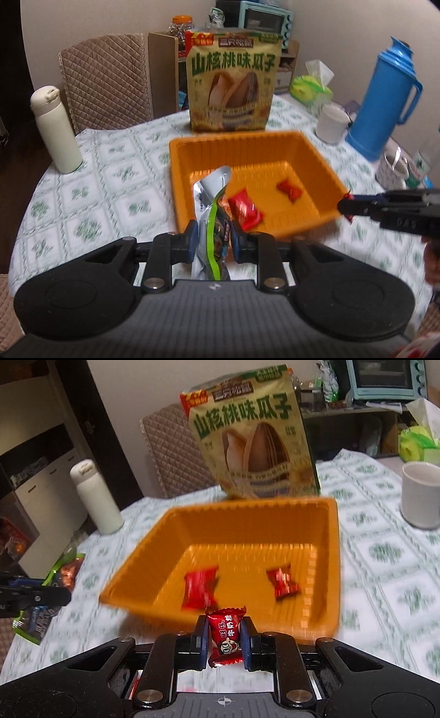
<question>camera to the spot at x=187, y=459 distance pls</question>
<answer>From the viewpoint of this photo, the spot at x=187, y=459 is 3.8 feet away.</answer>
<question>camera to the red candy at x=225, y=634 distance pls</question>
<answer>From the viewpoint of this photo, the red candy at x=225, y=634 is 0.4 feet away.</answer>
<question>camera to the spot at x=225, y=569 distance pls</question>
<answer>From the viewpoint of this photo, the spot at x=225, y=569 is 1.2 feet away.</answer>
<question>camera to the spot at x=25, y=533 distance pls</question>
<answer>From the viewpoint of this photo, the spot at x=25, y=533 is 6.0 feet away.</answer>
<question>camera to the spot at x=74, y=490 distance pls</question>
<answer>From the viewpoint of this photo, the spot at x=74, y=490 is 8.3 feet away.</answer>
